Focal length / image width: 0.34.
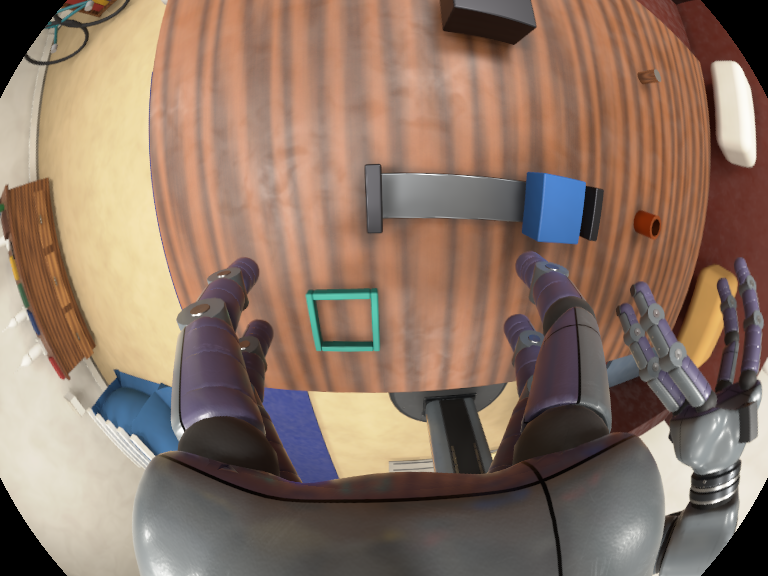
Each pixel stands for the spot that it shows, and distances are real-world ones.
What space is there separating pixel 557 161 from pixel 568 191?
0.212 ft

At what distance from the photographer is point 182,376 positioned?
4.8cm

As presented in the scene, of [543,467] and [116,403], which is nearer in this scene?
[543,467]

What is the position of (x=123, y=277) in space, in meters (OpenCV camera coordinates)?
(-1.783, -0.072, 1.120)

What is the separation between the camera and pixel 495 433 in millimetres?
1731

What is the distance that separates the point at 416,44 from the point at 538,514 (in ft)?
1.010

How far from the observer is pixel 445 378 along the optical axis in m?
0.345

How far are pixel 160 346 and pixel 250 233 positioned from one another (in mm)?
1917

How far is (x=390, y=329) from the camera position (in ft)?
1.008

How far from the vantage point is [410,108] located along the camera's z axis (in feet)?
0.668

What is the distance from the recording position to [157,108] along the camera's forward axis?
0.176 metres

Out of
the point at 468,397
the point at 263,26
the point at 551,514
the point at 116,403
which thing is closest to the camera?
the point at 551,514

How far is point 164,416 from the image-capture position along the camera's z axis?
1.423m

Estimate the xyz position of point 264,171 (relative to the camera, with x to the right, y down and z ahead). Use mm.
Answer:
(-123, -119, 227)

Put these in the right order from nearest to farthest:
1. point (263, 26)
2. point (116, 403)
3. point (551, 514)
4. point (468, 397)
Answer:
point (551, 514), point (263, 26), point (468, 397), point (116, 403)

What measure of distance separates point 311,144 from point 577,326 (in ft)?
0.828

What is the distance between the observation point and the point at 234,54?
0.163 meters

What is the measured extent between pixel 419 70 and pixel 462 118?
6.5 centimetres

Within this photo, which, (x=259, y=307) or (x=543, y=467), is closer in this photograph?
(x=543, y=467)

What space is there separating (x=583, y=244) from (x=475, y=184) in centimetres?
17.6

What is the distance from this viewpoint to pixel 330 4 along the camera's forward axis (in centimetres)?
14.5

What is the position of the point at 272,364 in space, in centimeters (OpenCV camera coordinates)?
(-15.9, 10.9, 33.4)

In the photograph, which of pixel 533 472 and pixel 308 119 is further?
pixel 308 119
